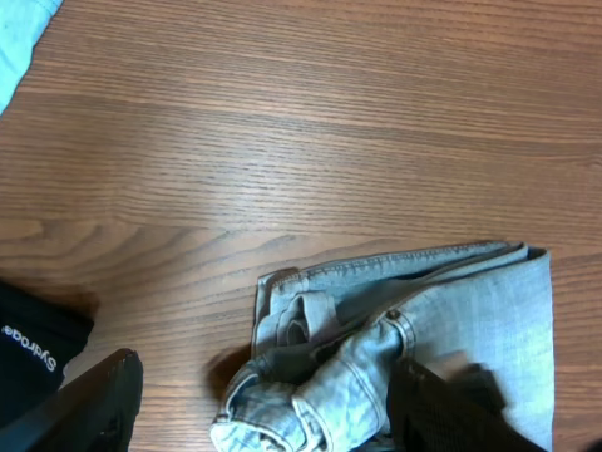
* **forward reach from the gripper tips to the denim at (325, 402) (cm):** 10.8
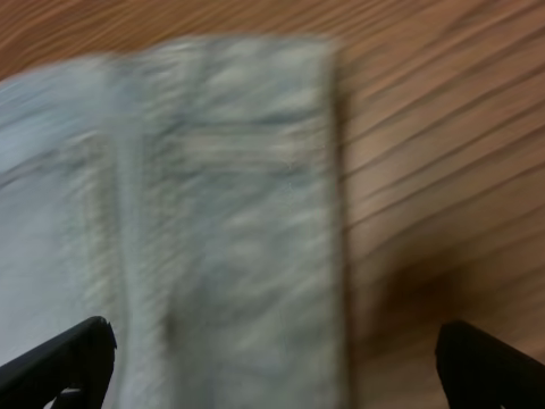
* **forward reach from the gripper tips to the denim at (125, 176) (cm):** 9.1
